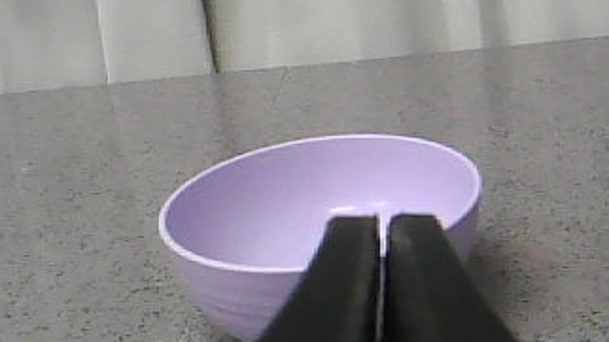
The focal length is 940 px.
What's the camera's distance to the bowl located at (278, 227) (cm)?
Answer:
43.8
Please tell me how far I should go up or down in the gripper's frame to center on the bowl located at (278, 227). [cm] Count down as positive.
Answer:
16.4
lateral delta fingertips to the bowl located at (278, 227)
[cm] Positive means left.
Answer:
4.6
